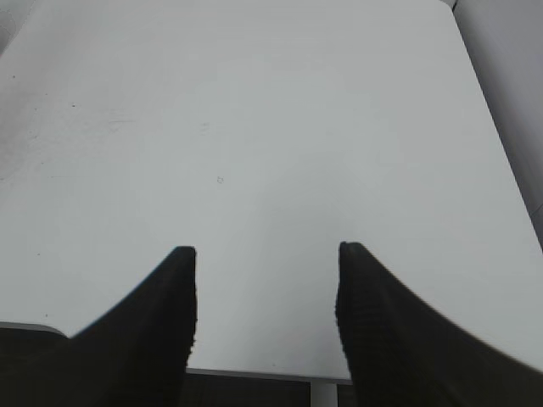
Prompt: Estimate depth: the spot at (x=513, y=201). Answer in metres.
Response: 0.432

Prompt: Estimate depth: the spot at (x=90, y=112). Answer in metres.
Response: 0.488

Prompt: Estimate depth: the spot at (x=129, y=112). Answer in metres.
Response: 0.490

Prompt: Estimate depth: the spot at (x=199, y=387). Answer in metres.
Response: 0.330

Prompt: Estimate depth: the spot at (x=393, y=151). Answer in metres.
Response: 0.466

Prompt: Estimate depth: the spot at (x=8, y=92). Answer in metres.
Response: 0.504

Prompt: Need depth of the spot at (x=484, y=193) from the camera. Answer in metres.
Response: 0.436

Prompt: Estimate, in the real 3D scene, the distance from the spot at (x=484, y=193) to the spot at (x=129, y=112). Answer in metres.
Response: 0.403

